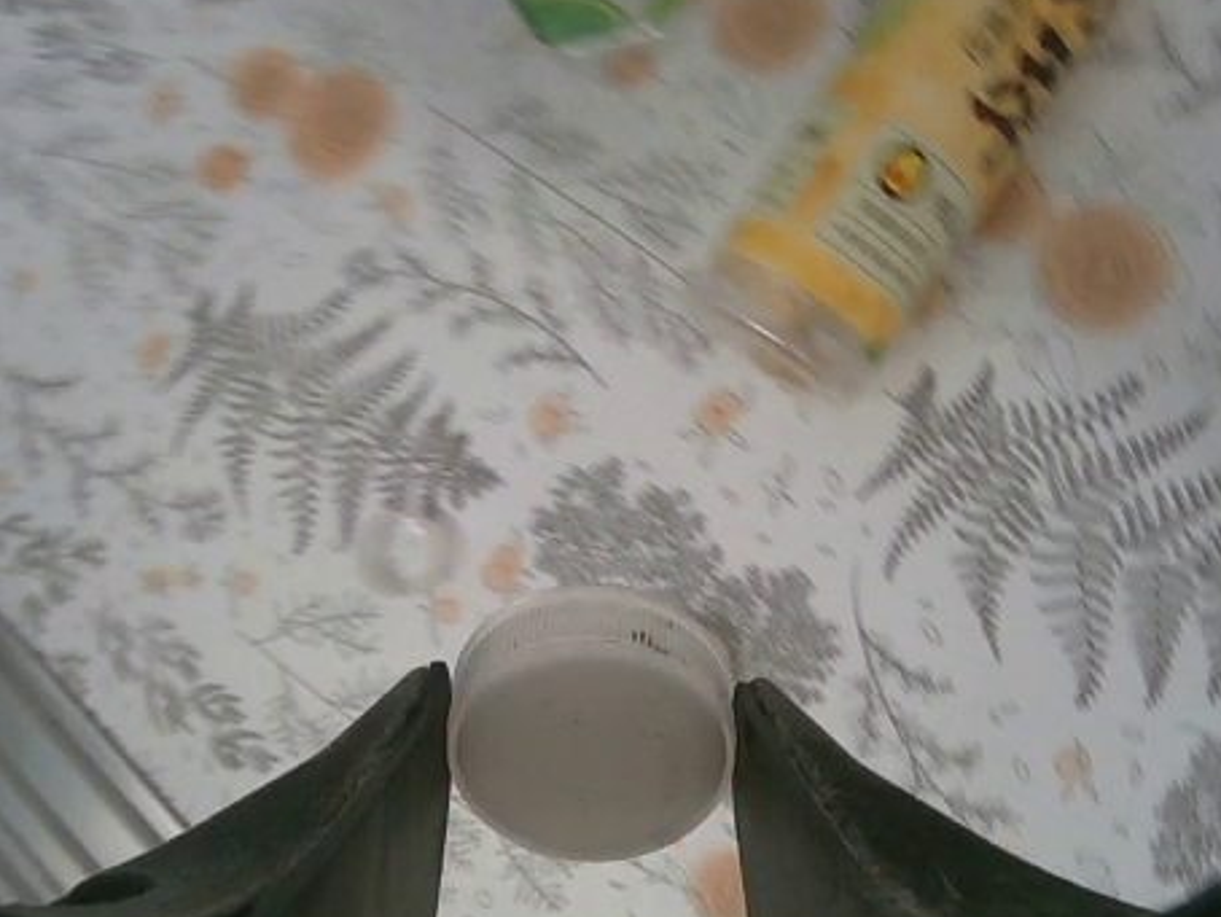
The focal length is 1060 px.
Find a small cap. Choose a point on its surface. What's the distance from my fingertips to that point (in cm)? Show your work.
Where the fingertips would meet: pixel (592, 696), depth: about 14.9 cm
Small cap: pixel (590, 713), depth: about 13.7 cm
Ahead = object depth - fingertip depth = 13.7 - 14.9 = -1.2 cm
Right of the fingertips: about 0.0 cm
Down from the fingertips: about 0.1 cm
Distance = sqrt(ahead^2 + right^2 + down^2) = sqrt((-1.2)^2 + 0.0^2 + 0.1^2) = 1.2 cm
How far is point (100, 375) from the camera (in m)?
0.45
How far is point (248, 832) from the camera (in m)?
0.09
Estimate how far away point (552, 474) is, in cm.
38.9
